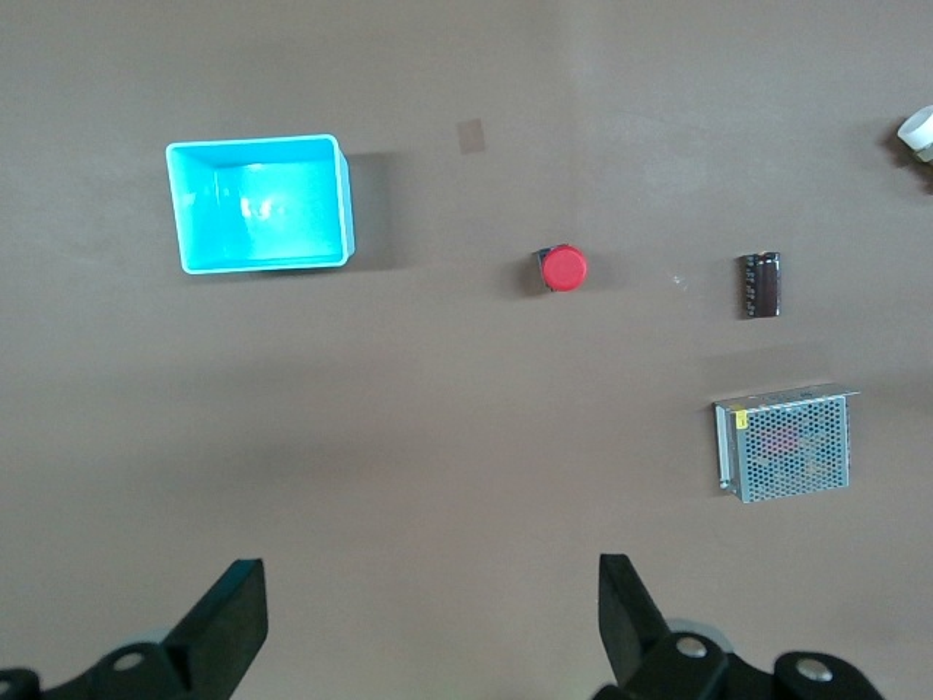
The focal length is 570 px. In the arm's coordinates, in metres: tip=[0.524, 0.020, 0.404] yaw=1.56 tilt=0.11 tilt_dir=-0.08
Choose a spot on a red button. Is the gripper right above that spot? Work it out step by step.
Red button: pixel (564, 263)
Going straight down, the gripper lands at: (463, 336)
Gap right in the picture ≈ 0.089 m
Gap up in the picture ≈ 0.074 m
Picture right, in the arm's axes = (cos(yaw), sin(yaw)) = (cos(1.56), sin(1.56)) = (0.011, 1.000)
Picture up, in the arm's axes = (-sin(yaw), cos(yaw)) = (-1.000, 0.011)
Move = gap right × picture right + gap up × picture up = 0.089 × (0.011, 1.000) + 0.074 × (-1.000, 0.011) = (-0.073, 0.090) m
New position = tip + move = (0.524, 0.020) + (-0.073, 0.090) = (0.451, 0.110) m
Length of the move = √((-0.073)² + 0.090²) = 0.116 m
Lined up (within 0.02 m)? 0.116 ≥ 0.02, so no
